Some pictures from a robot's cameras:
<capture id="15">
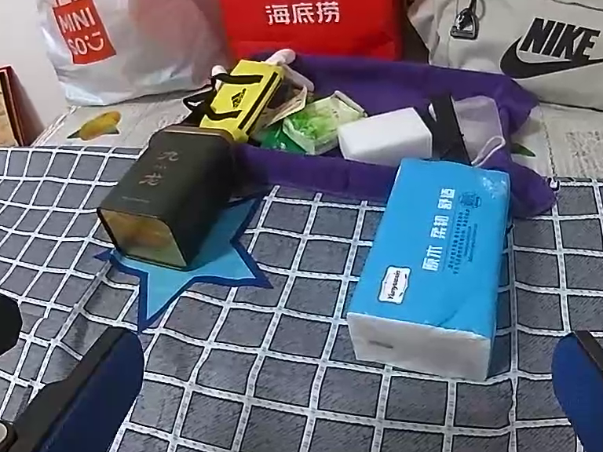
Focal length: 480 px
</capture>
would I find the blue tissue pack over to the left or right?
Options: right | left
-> right
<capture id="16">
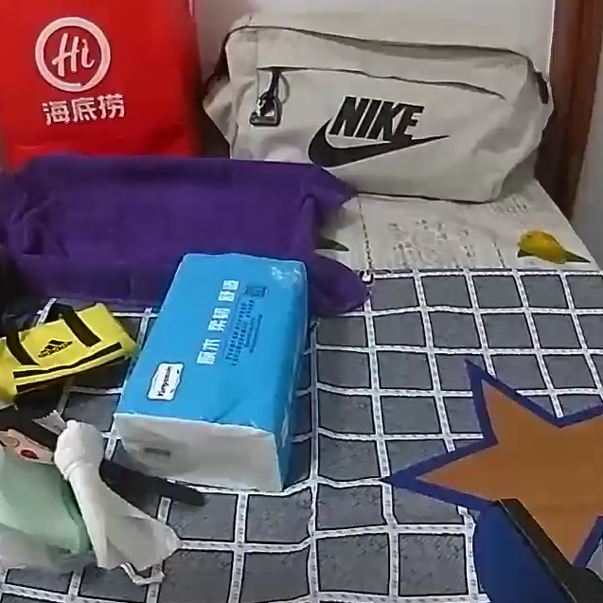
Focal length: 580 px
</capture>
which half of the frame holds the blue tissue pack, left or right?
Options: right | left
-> left
